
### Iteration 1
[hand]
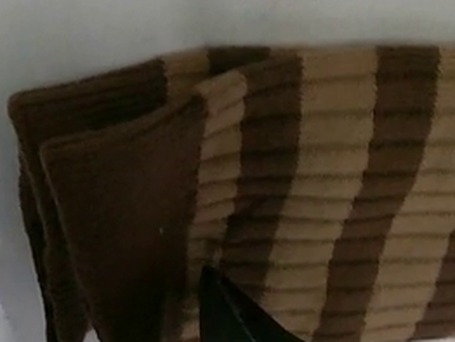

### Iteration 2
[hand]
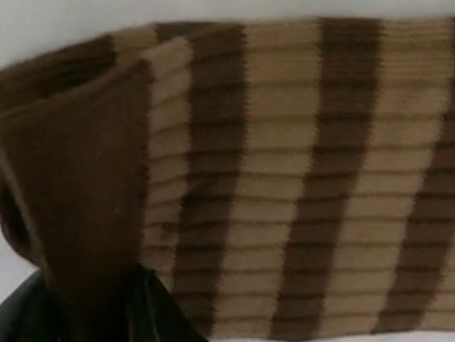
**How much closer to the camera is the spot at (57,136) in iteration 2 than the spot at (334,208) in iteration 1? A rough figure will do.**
1 inch

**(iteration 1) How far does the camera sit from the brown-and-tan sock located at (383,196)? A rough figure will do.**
6 inches

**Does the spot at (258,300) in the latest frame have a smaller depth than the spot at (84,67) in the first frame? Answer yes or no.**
no

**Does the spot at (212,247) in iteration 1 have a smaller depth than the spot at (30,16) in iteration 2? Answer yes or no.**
no

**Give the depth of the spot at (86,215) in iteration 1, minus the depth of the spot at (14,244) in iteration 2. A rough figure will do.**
-1 inch

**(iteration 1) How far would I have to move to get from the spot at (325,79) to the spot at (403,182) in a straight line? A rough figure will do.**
1 inch

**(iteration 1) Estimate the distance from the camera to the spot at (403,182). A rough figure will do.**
6 inches

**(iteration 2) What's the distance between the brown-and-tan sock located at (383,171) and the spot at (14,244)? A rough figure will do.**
3 inches

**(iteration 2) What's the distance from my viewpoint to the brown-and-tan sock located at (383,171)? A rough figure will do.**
6 inches

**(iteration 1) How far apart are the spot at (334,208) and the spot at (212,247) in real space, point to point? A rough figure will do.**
1 inch

